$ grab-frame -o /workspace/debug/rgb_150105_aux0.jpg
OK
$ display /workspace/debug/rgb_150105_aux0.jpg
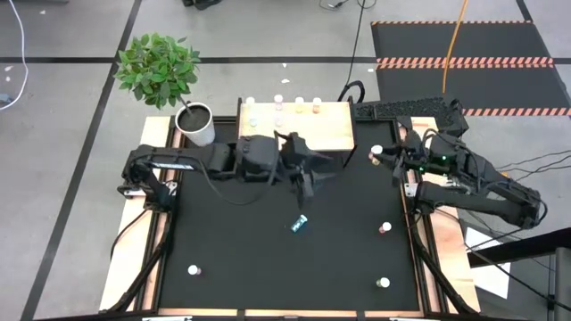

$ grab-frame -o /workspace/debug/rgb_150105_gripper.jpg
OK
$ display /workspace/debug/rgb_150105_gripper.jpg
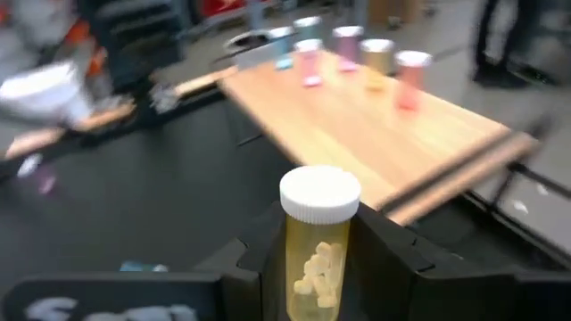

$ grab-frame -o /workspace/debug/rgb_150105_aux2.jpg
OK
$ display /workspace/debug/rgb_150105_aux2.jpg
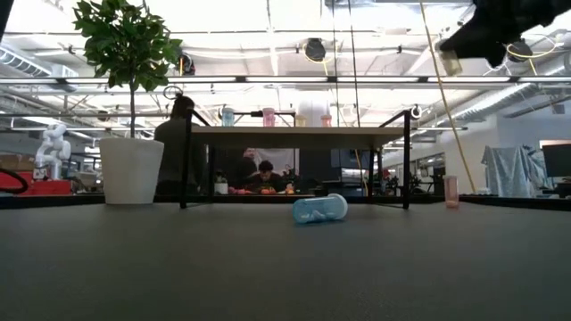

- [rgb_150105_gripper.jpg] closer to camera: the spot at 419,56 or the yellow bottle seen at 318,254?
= yellow bottle seen at 318,254
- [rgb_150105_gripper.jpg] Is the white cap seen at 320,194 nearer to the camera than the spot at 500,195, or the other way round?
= white cap seen at 320,194
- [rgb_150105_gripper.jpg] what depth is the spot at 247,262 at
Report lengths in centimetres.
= 6.1
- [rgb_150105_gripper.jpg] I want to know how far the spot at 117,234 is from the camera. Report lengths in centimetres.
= 46.1
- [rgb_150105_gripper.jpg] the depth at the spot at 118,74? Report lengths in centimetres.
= 63.0
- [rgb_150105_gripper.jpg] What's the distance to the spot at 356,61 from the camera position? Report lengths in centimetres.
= 44.0
